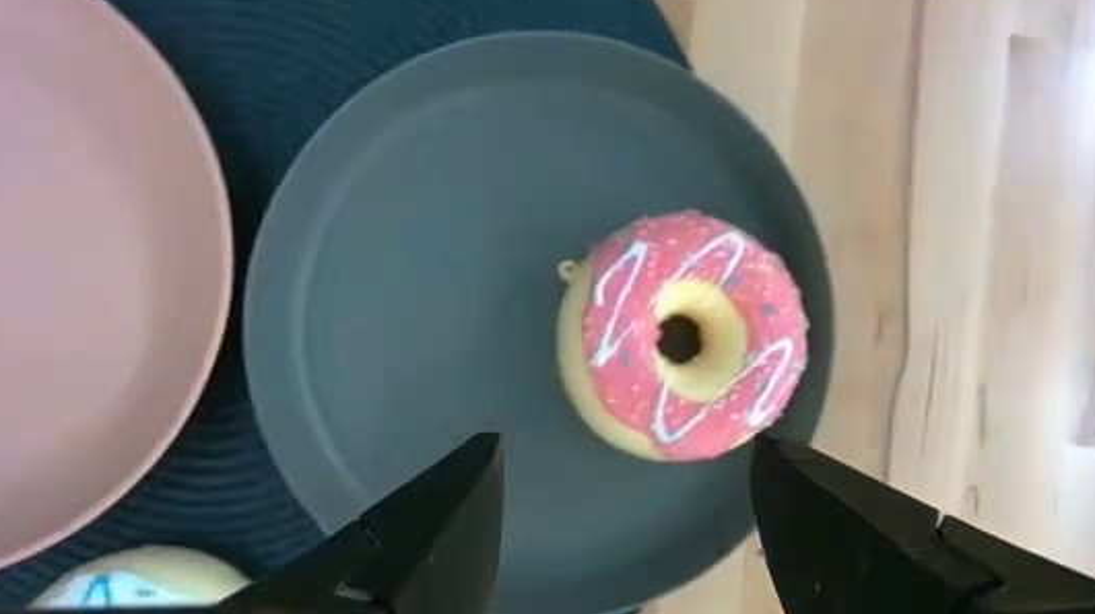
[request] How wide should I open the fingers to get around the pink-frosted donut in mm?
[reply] 82 mm.
